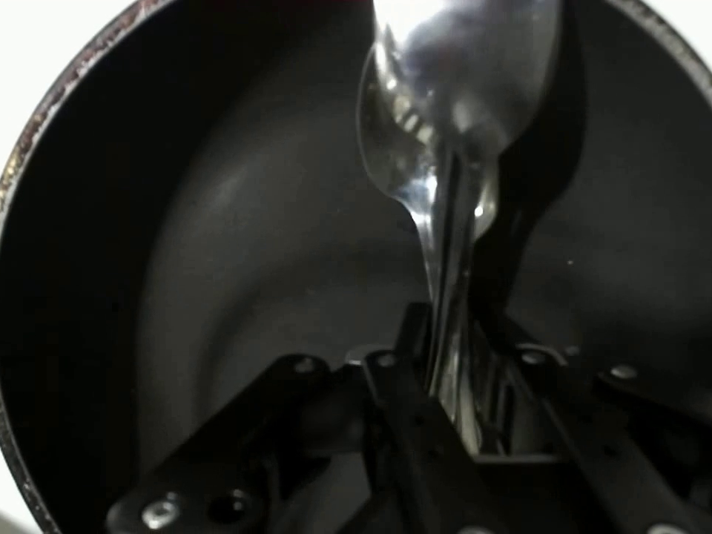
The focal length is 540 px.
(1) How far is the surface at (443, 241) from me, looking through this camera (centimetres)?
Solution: 14.8 centimetres.
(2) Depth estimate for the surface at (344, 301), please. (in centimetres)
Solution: 17.0 centimetres.
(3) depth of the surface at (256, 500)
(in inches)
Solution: 3.4 inches.
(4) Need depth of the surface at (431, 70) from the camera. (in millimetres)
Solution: 134 millimetres.
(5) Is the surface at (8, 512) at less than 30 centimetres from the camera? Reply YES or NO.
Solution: YES.
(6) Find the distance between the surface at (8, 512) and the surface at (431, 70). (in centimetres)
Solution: 19.4 centimetres.
